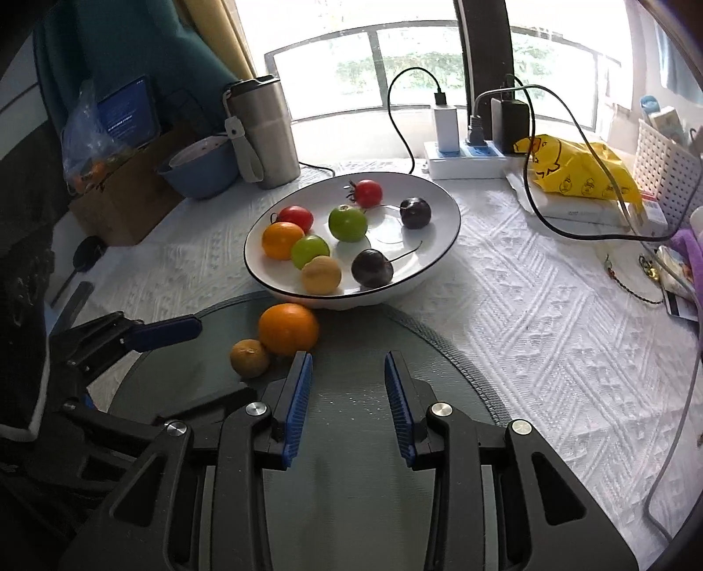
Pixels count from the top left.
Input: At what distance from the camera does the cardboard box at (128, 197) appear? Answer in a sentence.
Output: The range from the camera to the cardboard box at (128, 197) is 0.316 m.
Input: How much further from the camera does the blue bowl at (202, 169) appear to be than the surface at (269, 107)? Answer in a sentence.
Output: Depth-wise, the blue bowl at (202, 169) exceeds the surface at (269, 107) by 0.060 m.
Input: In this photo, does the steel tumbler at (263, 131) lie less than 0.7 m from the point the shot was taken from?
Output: yep
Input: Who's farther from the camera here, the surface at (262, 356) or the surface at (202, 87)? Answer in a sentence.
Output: Of the surface at (262, 356) and the surface at (202, 87), the more distant from the viewpoint is the surface at (202, 87).
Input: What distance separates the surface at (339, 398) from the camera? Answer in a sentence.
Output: The distance between the lens and the surface at (339, 398) is 0.142 m.
